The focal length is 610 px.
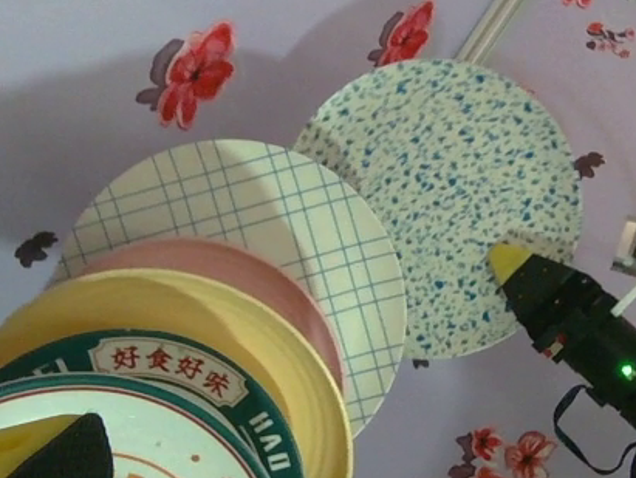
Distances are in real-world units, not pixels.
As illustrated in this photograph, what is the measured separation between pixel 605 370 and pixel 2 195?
522 mm

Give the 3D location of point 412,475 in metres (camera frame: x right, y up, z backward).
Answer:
(0.127, -0.316, -0.813)

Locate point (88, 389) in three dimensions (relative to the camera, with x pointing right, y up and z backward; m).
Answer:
(-0.090, -0.059, -0.250)

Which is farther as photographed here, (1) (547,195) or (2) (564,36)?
(2) (564,36)

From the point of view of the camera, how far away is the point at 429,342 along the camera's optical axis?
51.2 cm

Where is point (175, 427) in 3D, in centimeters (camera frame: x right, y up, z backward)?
(-5.8, -7.8, -25.8)

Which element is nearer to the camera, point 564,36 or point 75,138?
point 75,138

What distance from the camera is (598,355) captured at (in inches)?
16.86

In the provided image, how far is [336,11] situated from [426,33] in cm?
16.9

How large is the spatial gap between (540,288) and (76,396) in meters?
0.339

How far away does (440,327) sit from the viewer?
1.677 feet

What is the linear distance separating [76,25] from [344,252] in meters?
0.296

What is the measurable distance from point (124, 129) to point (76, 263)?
197 mm

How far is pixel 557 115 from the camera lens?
78.5 centimetres

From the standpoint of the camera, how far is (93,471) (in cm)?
9.2

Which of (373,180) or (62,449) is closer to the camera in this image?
(62,449)

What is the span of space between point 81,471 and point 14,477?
15mm

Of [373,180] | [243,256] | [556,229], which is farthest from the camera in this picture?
[373,180]

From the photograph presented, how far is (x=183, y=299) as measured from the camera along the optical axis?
0.316 m

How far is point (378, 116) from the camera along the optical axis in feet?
1.670

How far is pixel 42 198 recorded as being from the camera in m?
0.584

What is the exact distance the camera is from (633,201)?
2.350 ft

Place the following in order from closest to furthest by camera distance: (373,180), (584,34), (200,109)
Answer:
1. (373,180)
2. (200,109)
3. (584,34)
